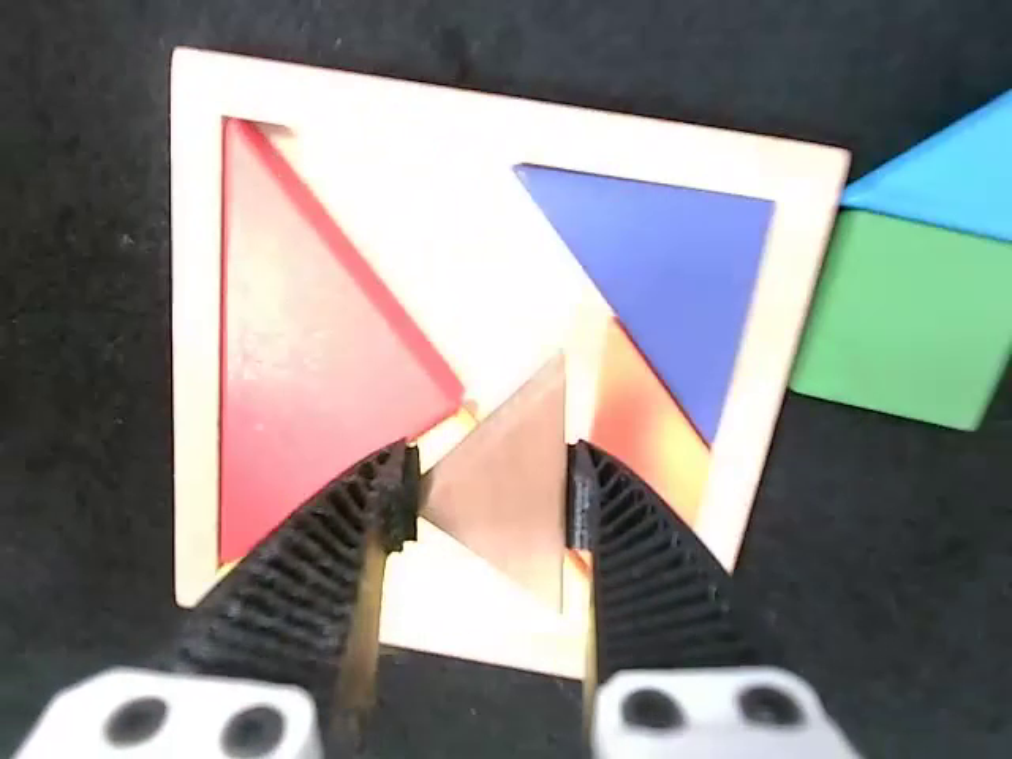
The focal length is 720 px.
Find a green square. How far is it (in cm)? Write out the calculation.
Pixel: (894, 324)
Edge pixels: (890, 412), (932, 227)
Apparent size = √((932 − 890)² + (412 − 227)²) = 190 px
Actual size ≈ 3.7 cm
Distance = focal length × actual size ÷ apparent size = 720 × 3.7 ÷ 190 = 14.0 cm
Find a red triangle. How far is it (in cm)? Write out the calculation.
Pixel: (302, 364)
Edge pixels: (218, 340), (429, 342)
Apparent size = √((429 − 218)² + (342 − 340)²) = 211 px
Actual size ≈ 4.5 cm
Distance = focal length × actual size ÷ apparent size = 720 × 4.5 ÷ 211 = 15.4 cm
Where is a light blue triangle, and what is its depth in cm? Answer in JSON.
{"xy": [949, 174], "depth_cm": 12.9}
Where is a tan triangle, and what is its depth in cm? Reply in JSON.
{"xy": [514, 514], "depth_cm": 12.6}
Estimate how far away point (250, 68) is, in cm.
13.7
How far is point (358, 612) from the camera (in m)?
0.092
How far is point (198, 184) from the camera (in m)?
0.144
